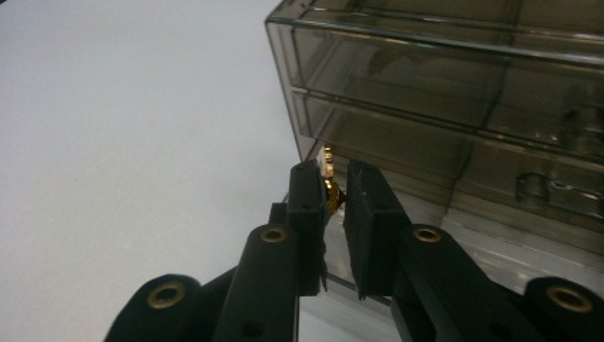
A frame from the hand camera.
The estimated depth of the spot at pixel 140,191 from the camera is 21 cm.
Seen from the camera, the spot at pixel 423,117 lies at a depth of 12 cm.
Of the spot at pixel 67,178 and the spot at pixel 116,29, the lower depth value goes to the spot at pixel 67,178.
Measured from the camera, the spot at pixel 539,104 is 9 cm away.
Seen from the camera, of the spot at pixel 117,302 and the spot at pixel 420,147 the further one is the spot at pixel 117,302.
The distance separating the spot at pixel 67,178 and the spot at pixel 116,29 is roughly 20 cm.
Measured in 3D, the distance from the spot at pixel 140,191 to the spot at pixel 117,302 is 7 cm.
